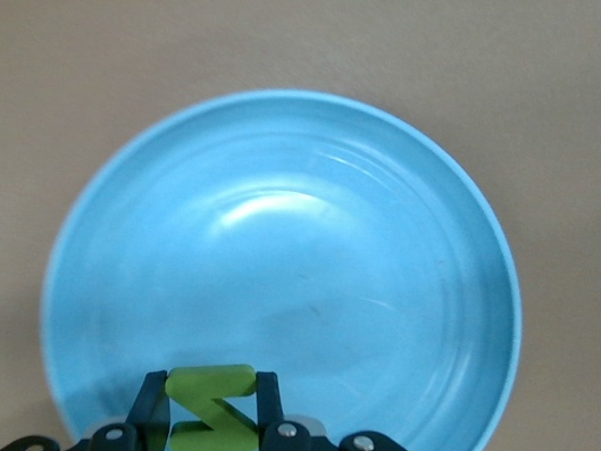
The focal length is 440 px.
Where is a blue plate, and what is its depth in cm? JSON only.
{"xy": [289, 233], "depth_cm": 19.8}
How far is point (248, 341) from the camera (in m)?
0.203
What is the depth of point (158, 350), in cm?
20.4
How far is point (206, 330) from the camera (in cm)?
20.3
